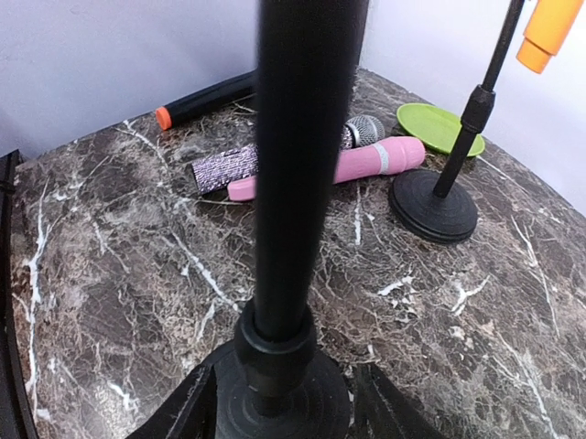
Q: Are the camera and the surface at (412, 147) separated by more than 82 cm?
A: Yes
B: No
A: B
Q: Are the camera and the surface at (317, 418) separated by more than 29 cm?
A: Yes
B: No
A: B
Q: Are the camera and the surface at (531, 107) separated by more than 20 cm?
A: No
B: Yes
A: B
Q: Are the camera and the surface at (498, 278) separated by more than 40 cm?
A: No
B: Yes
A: A
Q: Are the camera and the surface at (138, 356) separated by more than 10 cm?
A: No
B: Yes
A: B
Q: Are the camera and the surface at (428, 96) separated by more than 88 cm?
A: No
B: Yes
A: A
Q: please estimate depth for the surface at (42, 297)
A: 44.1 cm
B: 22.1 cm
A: B
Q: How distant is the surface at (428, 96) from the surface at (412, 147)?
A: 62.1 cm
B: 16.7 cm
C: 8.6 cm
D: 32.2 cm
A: D
